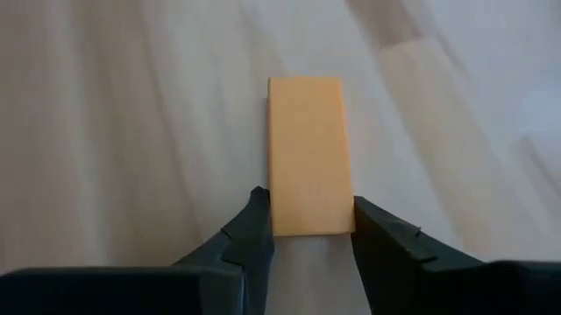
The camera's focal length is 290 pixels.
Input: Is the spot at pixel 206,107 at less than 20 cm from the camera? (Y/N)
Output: Y
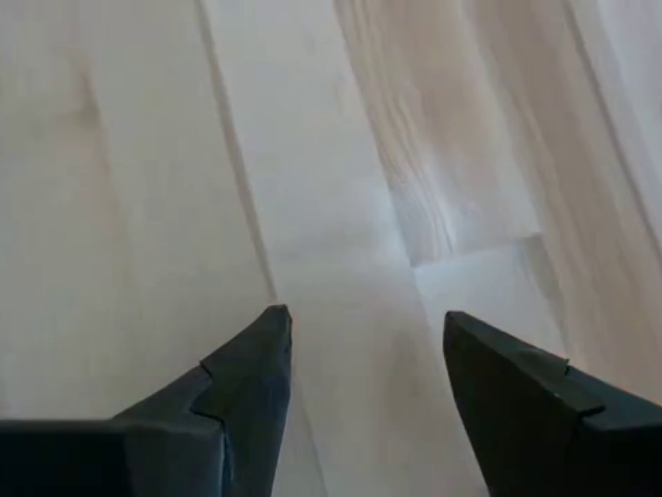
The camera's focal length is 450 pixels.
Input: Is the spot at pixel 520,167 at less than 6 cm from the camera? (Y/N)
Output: N
